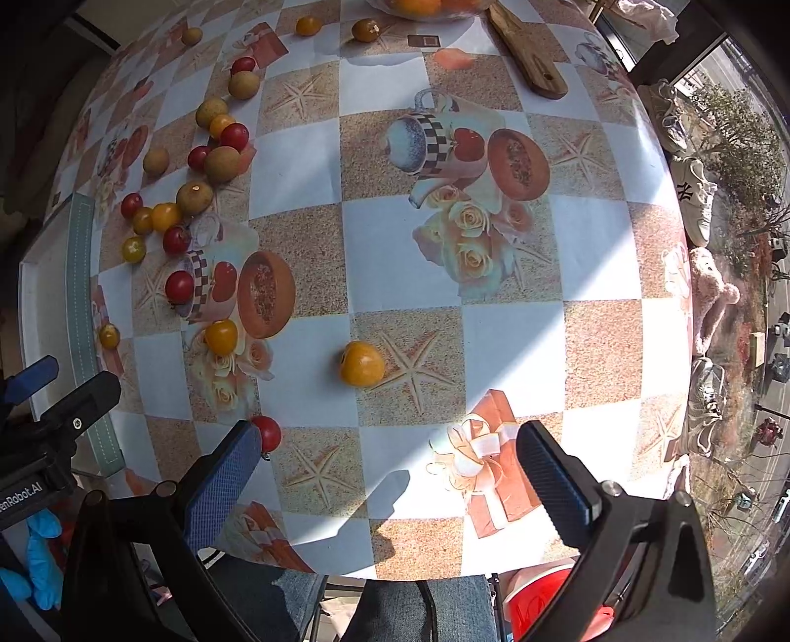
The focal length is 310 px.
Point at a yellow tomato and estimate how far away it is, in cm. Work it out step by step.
Location: (360, 362)
Endpoints: (362, 341), (362, 386)
Apparent size = 386 - 341 = 45 px
Actual size ~ 2.3 cm
Depth = focal length * actual size / apparent size = 310 * 2.3 / 45 = 15.8 cm
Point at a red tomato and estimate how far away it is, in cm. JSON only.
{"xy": [234, 137], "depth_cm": 15.3}
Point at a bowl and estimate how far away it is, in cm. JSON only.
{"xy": [267, 291], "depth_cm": 17.3}
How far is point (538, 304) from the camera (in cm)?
15.8
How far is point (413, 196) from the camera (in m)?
0.161
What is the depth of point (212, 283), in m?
0.176
